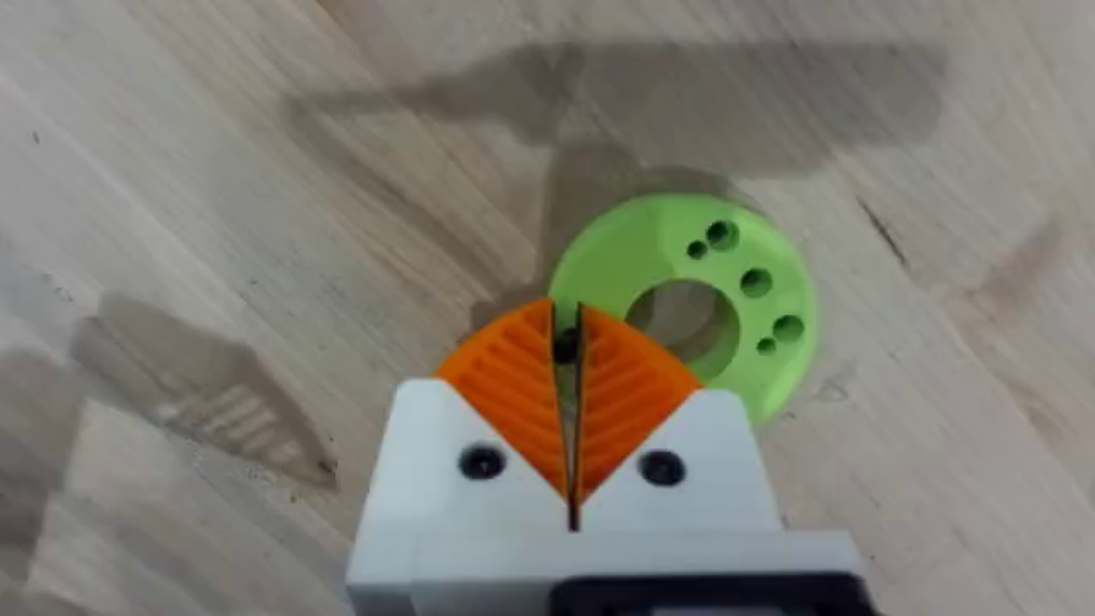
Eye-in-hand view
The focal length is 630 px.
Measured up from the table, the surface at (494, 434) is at 0.104 m.
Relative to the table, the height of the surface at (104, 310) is 0.000 m.
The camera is 0.212 m above the table.
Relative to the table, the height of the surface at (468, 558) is 0.136 m.
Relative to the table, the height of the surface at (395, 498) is 0.120 m.
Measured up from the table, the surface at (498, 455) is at 0.108 m.
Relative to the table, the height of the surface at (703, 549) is 0.137 m.
